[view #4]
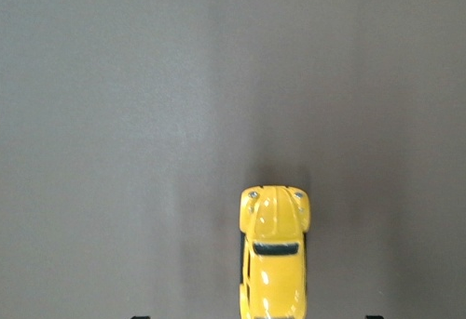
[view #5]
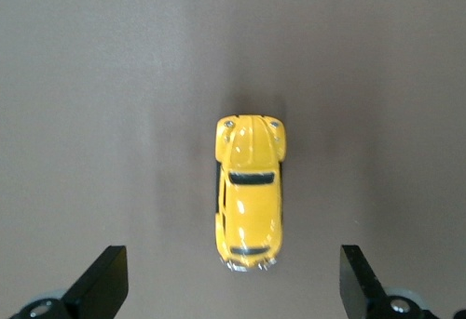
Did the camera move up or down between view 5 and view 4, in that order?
up

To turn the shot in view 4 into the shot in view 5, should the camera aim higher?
no

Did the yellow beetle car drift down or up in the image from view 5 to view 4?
down

